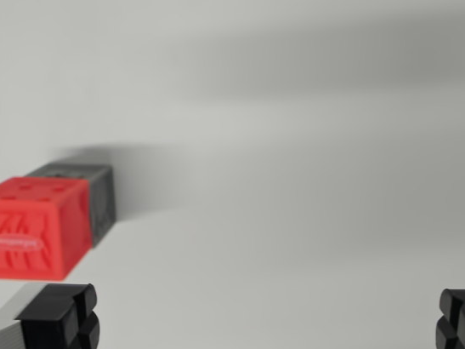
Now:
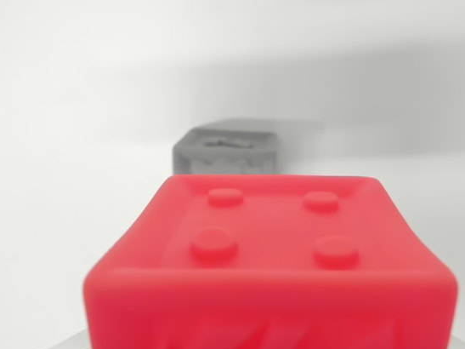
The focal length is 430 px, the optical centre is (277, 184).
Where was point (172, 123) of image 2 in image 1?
[32, 160]
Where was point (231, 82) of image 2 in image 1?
[73, 128]
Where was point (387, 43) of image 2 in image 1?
[184, 99]
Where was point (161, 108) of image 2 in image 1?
[22, 149]
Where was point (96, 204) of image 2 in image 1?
out of view
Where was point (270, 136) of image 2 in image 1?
[106, 168]
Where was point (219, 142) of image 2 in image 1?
[58, 175]
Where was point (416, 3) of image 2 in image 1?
[201, 71]
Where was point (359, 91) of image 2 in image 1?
[169, 133]
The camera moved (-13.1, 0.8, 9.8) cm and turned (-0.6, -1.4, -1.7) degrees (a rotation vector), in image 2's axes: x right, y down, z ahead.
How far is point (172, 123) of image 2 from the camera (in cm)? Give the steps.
Match in image 1: (32, 160)
Lens distortion: small
With the camera's turn undone = (32, 160) rotated by (0.6, 1.4, 1.7) degrees = (46, 149)
Shift in x = 46 − 172 = -126 px
Pixels from centre = 46 − 277 = -231 px
Depth = (focal length × move right − pixels from centre × move ahead) ÷ shift = (430 × (-13.1) − (-231) × 9.8) ÷ (-126) = (-5633 − (-2263.8)) ÷ (-126) = -3369.2 ÷ (-126) = 26.7 cm
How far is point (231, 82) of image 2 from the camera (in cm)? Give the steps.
Match in image 1: (73, 128)
Lens distortion: small
With the camera's turn undone = (73, 128) rotated by (0.6, 1.4, 1.7) degrees = (87, 118)
Shift in x = 87 − 231 = -144 px
Pixels from centre = 87 − 277 = -190 px
Depth = (focal length × move right − pixels from centre × move ahead) ÷ shift = (430 × (-13.1) − (-190) × 9.8) ÷ (-144) = (-5633 − (-1862)) ÷ (-144) = -3771 ÷ (-144) = 26.2 cm
